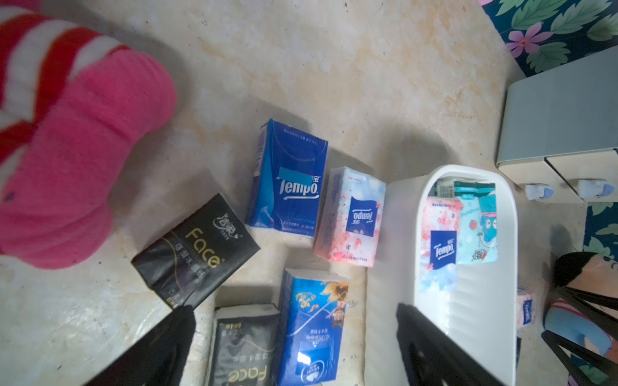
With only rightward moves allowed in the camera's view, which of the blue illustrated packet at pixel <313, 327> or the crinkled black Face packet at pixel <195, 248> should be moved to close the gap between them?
The crinkled black Face packet.
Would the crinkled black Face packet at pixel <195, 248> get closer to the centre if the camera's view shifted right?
No.
